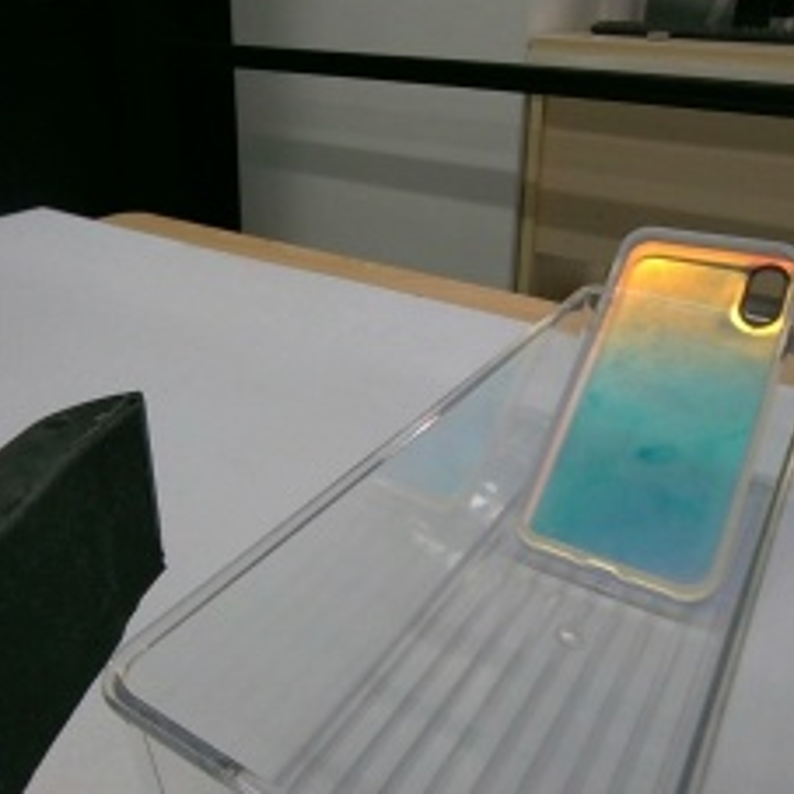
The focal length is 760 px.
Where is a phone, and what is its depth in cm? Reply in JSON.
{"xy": [645, 466], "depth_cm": 27.8}
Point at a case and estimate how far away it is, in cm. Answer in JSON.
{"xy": [383, 662], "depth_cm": 22.9}
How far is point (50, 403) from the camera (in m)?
0.368
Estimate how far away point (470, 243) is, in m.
1.648
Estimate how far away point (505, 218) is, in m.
1.588
